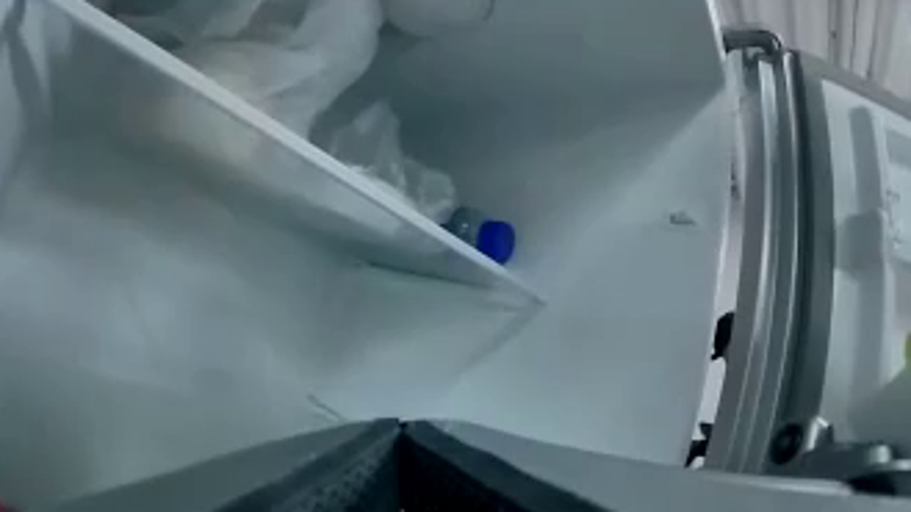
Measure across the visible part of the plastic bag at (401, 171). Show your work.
Actual size: about 12.0 cm
Edges: (349, 119), (447, 217)
Size in the image = sqrt((447 - 349)^2 + (217 - 119)^2) = 139 px
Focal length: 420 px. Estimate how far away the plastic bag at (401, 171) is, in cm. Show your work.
Depth = focal length * actual size / size in the image = 420 * 12.0 / 139 = 36.3 cm
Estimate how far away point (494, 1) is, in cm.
32.9
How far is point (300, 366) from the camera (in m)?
0.518
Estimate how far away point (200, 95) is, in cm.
16.5
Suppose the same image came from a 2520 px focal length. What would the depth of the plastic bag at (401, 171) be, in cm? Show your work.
Depth = focal length * actual size / size in the image = 2520 * 12.0 / 139 = 217.6 cm
